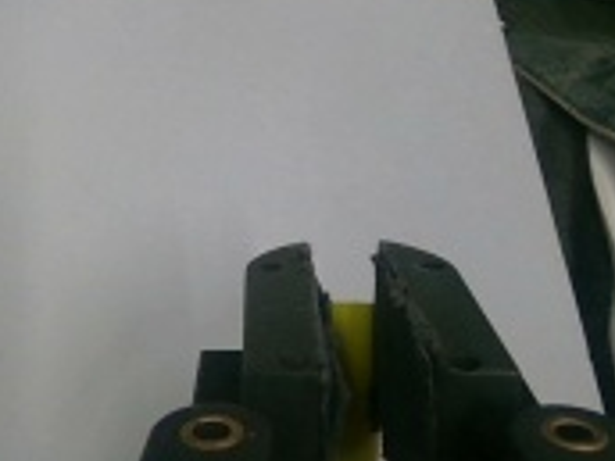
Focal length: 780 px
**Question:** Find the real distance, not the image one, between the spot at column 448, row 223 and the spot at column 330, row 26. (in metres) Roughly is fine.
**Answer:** About 0.05 m

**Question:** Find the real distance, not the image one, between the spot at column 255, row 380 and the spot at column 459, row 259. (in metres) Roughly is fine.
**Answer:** About 0.09 m

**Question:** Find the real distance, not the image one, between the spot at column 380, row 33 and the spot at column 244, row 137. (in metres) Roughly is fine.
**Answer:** About 0.04 m

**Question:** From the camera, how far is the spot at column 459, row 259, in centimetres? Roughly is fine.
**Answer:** About 16 cm

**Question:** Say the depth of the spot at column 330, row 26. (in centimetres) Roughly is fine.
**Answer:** About 17 cm

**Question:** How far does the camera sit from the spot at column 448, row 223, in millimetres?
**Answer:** About 159 mm

